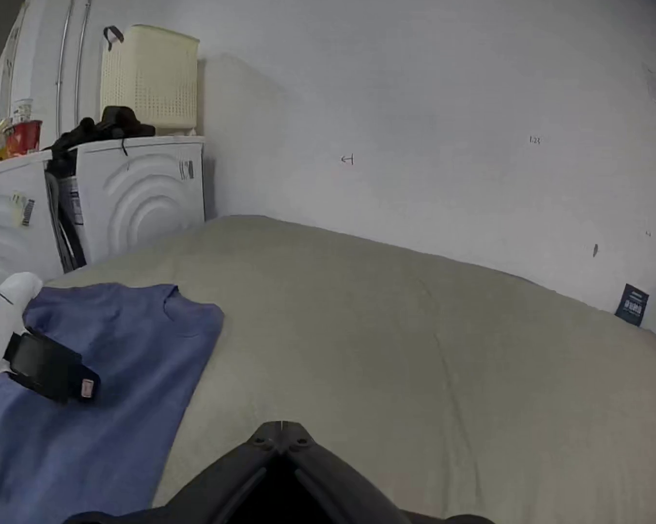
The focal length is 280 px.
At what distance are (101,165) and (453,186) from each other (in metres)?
1.13

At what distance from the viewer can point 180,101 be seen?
0.93m

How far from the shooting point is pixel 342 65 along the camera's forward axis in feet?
2.86

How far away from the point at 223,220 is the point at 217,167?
36.4 centimetres

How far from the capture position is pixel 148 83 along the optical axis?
76.1cm

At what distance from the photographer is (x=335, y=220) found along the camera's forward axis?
3.470ft

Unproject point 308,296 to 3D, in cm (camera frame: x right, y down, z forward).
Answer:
(-3.5, 6.2, 48.7)

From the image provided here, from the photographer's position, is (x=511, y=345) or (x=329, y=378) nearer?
(x=329, y=378)

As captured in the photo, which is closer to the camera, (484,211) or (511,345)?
(511,345)

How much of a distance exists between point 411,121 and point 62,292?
42.64 inches

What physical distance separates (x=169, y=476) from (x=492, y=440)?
1.065 feet

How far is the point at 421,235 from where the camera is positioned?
0.96 m

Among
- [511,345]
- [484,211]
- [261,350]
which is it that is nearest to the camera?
[261,350]

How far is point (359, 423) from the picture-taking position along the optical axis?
242 mm

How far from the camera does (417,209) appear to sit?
3.074 ft

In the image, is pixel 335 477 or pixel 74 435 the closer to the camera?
pixel 335 477

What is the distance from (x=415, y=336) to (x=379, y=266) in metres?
0.31

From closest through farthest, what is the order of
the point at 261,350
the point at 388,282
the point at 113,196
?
the point at 261,350 < the point at 388,282 < the point at 113,196

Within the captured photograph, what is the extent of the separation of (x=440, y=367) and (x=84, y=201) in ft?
3.16

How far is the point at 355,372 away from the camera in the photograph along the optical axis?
315 mm

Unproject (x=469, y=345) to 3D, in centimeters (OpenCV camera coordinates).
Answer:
(23.0, 12.3, 39.5)

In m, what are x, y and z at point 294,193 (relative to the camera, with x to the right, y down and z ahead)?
(-0.127, -0.279, 1.089)

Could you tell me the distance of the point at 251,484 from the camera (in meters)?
0.06
